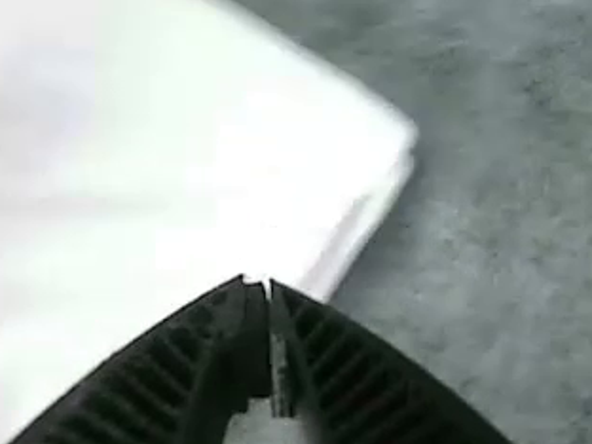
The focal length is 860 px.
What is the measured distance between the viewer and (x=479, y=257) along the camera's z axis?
0.654 feet

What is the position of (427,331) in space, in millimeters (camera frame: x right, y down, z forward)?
(32, 26, 207)

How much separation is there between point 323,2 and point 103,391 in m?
0.103

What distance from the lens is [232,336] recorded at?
120 millimetres

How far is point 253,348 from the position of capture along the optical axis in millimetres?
124

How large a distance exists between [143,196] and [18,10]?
4.7 cm

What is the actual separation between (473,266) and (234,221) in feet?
0.186

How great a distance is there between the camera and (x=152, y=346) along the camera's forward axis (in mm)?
116

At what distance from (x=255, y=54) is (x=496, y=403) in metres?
0.104

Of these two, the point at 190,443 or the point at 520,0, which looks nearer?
the point at 190,443

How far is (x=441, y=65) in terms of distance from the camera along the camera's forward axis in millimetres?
183

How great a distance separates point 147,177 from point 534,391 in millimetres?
107

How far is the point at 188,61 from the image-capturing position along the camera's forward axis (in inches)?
7.19

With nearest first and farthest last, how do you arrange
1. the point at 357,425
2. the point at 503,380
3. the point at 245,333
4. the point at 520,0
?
the point at 357,425 → the point at 245,333 → the point at 520,0 → the point at 503,380

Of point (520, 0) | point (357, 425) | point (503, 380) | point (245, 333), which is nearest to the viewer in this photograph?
point (357, 425)

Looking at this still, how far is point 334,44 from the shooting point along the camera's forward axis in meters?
0.181

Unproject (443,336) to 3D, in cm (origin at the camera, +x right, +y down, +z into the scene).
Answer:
(3.5, 2.8, 20.7)

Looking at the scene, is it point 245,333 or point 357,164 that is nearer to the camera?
point 245,333

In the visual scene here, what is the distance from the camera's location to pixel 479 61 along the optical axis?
182 millimetres

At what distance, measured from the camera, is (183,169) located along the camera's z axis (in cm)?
19.1

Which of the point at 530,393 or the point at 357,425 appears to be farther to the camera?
the point at 530,393

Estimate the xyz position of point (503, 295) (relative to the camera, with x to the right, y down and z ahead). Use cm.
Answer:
(4.9, 1.7, 20.3)

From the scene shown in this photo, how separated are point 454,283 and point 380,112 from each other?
4.5 centimetres
